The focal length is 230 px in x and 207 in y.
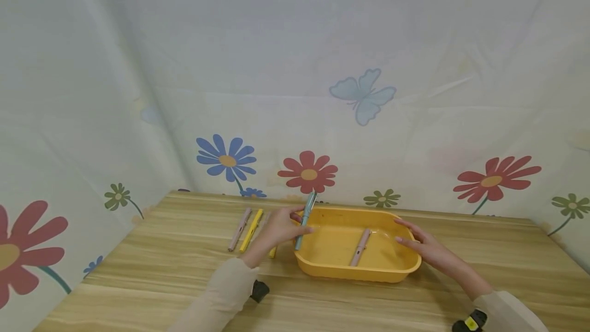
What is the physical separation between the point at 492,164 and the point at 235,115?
570 millimetres

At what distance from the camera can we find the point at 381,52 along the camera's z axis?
38.4cm

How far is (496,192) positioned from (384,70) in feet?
1.46

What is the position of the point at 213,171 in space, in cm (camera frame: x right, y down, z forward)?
(-23.0, 1.2, 60.1)

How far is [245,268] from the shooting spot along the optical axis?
33.3 centimetres

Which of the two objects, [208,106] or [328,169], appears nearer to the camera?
[208,106]

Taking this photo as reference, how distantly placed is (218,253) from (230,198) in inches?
7.81

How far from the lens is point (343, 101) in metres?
0.45

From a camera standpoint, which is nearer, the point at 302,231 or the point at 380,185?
the point at 302,231

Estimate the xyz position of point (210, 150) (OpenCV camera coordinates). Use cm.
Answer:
(-21.8, -4.6, 55.0)

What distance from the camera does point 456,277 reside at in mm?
373

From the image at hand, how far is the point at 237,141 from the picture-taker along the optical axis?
0.52m

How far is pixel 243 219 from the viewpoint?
1.863 feet

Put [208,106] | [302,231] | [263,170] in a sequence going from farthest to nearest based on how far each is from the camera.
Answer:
[263,170], [208,106], [302,231]

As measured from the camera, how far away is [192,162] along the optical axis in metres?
0.60

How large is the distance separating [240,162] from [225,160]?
0.04 meters

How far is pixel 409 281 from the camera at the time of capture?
0.44m

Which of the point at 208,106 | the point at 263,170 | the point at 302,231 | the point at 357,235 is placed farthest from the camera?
the point at 263,170

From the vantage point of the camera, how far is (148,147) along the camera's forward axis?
56.2 cm

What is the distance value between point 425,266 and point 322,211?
9.71 inches

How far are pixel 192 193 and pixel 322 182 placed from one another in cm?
40.0

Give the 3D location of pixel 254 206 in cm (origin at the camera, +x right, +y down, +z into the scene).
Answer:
(-12.4, 11.8, 61.7)

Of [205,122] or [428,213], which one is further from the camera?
[428,213]
